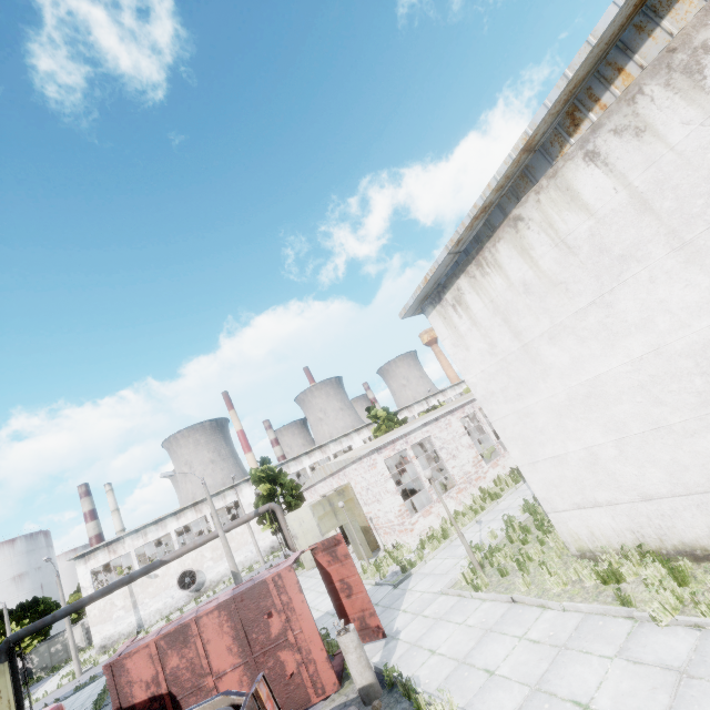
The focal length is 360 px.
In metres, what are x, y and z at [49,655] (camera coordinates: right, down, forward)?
(-39.76, 39.04, 46.19)

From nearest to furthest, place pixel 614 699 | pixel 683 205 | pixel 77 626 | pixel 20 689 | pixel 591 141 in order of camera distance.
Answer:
pixel 614 699
pixel 683 205
pixel 591 141
pixel 20 689
pixel 77 626

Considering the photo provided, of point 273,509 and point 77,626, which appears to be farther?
point 77,626

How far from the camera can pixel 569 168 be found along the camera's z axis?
7004 millimetres

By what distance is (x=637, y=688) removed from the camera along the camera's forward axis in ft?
16.9

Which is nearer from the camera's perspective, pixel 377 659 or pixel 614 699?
pixel 614 699

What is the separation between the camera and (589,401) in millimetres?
7820

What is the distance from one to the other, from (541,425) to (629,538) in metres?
2.89

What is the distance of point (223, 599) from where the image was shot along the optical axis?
9719mm

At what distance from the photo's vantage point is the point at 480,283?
9266 mm

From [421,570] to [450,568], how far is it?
1738mm

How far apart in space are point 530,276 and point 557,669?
298 inches

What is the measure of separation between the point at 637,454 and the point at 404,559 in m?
10.7

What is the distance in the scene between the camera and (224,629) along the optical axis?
9438 millimetres

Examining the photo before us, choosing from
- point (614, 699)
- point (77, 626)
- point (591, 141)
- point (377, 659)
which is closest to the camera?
point (614, 699)

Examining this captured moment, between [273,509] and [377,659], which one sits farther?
[273,509]

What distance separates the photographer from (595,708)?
5.21 meters

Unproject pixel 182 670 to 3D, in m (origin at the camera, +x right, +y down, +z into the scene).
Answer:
(-4.49, 8.22, 9.24)

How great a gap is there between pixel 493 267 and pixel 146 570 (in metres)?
28.8

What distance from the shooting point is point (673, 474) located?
22.6 ft

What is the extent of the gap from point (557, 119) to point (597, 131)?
0.80 metres

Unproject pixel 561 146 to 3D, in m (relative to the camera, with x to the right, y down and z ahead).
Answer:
(4.09, -4.11, 7.02)

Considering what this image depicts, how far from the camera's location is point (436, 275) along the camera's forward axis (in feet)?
32.5
